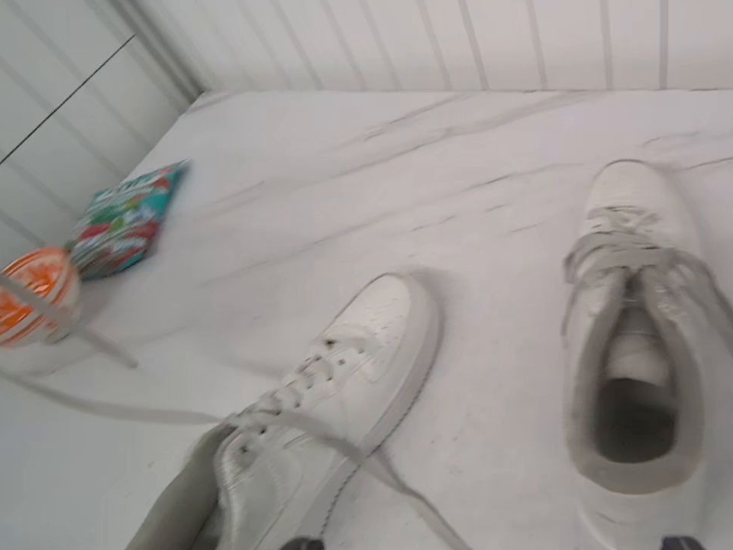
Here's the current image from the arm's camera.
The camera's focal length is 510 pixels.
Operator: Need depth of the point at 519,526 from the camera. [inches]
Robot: about 12.5 in
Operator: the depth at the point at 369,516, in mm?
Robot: about 372 mm
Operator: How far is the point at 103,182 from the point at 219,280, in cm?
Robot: about 36.9 cm
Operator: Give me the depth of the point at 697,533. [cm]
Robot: about 25.9 cm
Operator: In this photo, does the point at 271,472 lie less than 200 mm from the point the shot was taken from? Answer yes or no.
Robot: no
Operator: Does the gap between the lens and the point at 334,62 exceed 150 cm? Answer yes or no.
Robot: no
